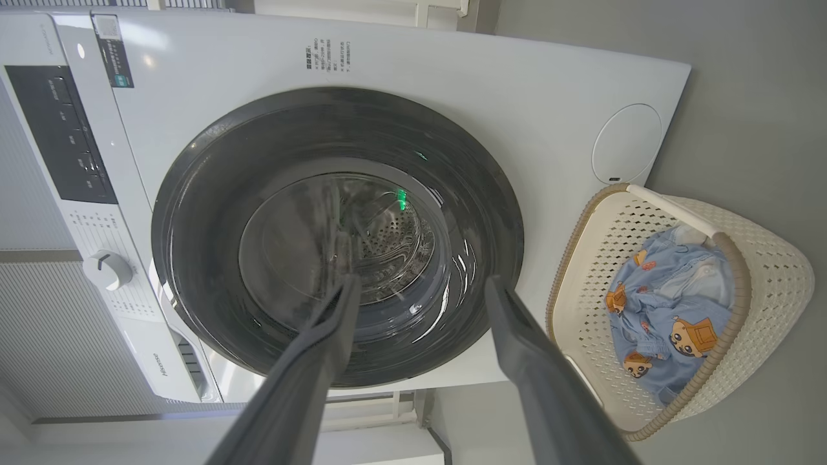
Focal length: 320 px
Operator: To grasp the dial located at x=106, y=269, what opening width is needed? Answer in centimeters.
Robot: 5.0 centimeters
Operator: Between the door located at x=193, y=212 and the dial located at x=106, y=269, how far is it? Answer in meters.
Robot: 0.174 meters
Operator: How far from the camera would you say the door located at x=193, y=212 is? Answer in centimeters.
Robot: 35.6 centimeters
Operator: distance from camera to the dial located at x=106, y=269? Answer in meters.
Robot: 0.403 meters
